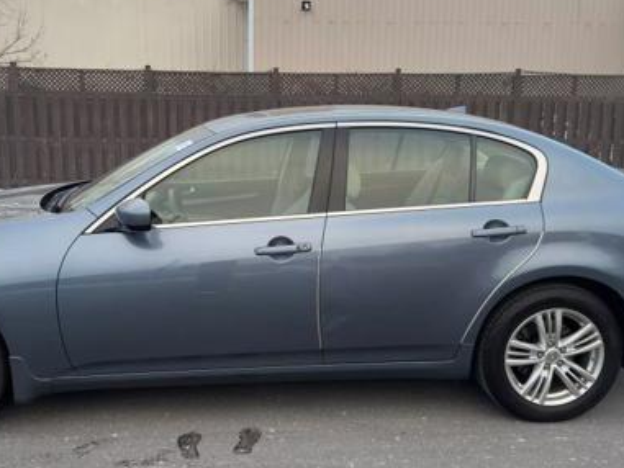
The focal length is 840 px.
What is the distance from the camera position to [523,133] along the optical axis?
4386 mm

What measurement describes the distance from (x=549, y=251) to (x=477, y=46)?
46.2 feet

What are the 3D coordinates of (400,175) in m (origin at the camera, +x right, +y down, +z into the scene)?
(0.44, -0.29, 4.20)

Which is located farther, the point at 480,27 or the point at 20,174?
the point at 480,27

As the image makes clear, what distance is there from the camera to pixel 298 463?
3809 mm

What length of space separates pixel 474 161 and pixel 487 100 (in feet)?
27.3

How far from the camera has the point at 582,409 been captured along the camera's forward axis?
14.2 feet

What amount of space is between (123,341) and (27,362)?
460mm

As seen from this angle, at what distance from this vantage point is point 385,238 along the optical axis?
403 centimetres

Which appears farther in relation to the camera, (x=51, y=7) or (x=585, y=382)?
(x=51, y=7)

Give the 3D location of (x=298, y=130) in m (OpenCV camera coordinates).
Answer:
(-0.07, -0.51, 4.18)

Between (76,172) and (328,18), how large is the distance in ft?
24.3

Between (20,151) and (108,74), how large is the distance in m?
1.62

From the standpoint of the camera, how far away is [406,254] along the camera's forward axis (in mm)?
4029

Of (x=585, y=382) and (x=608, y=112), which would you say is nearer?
(x=585, y=382)

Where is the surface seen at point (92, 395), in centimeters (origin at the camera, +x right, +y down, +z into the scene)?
(-120, 88, 454)

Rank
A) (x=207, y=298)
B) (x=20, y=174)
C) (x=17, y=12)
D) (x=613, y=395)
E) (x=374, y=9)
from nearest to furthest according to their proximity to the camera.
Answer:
(x=207, y=298)
(x=613, y=395)
(x=20, y=174)
(x=374, y=9)
(x=17, y=12)

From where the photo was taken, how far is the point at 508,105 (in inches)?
484

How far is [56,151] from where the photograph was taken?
37.8 feet

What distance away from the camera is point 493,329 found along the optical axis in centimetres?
417

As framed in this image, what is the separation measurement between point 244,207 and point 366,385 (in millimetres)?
1381

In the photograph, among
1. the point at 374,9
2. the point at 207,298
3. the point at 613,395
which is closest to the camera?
the point at 207,298

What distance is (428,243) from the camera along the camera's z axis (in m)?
4.05
